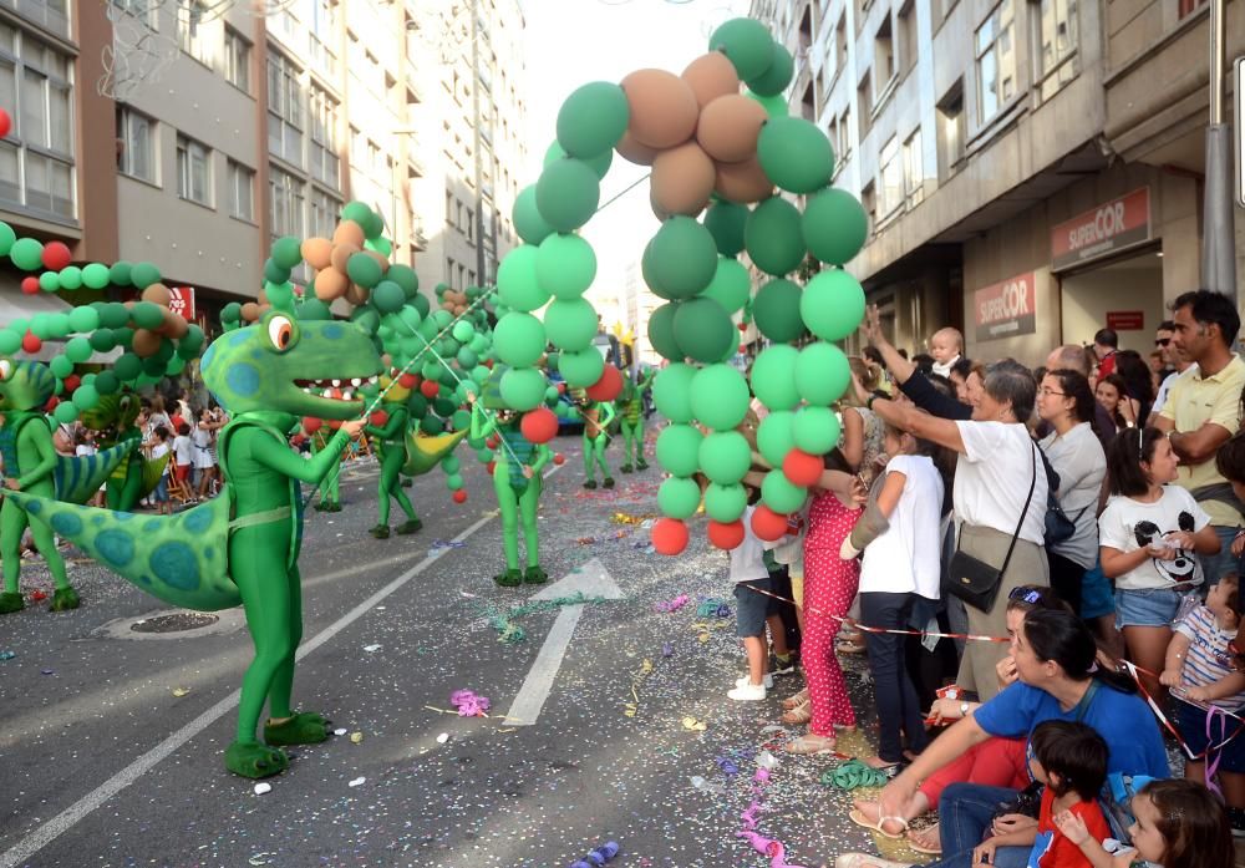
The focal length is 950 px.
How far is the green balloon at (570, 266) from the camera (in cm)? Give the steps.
Endpoints: (566, 234), (566, 300)
Actual size ~ 24.7 cm
Apparent size = 300 - 234 = 66 px
Depth = focal length * actual size / apparent size = 950 * 24.7 / 66 = 355.5 cm
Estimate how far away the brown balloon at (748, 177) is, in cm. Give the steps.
Endpoints: (715, 186), (773, 186)
Actual size ~ 23.3 cm
Apparent size = 773 - 715 = 58 px
Depth = focal length * actual size / apparent size = 950 * 23.3 / 58 = 381.6 cm
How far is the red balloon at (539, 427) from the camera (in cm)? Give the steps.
Endpoints: (520, 425), (558, 425)
Actual size ~ 16.0 cm
Apparent size = 558 - 520 = 38 px
Depth = focal length * actual size / apparent size = 950 * 16.0 / 38 = 400.0 cm
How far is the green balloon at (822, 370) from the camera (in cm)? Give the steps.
Endpoints: (822, 341), (822, 406)
Actual size ~ 24.1 cm
Apparent size = 406 - 341 = 65 px
Depth = focal length * actual size / apparent size = 950 * 24.1 / 65 = 352.2 cm
